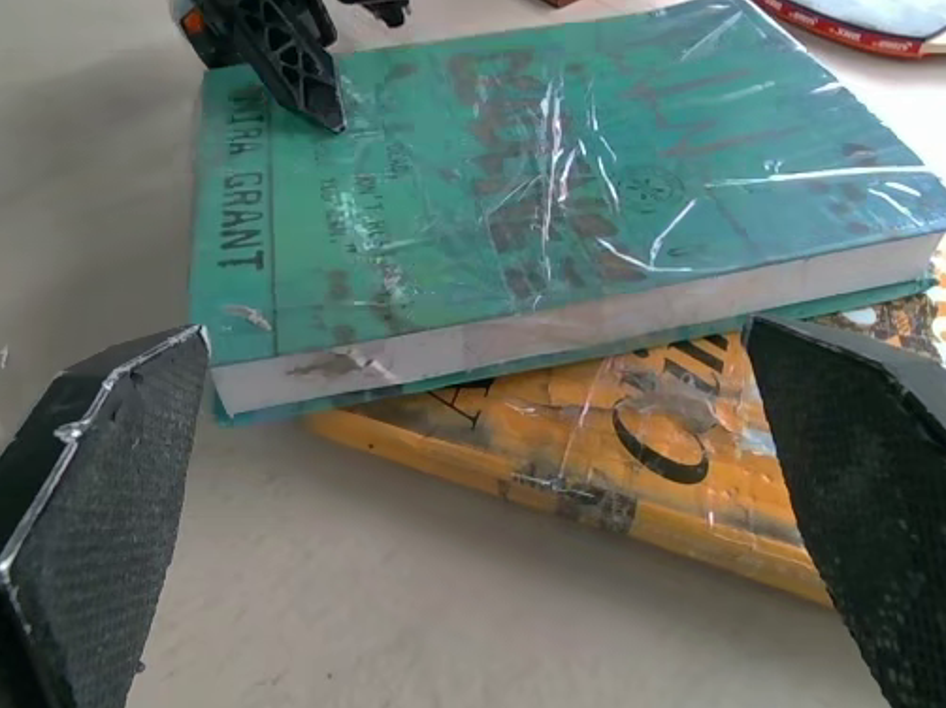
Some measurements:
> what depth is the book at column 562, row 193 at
~9.7 in
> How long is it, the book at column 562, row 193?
~9.4 in
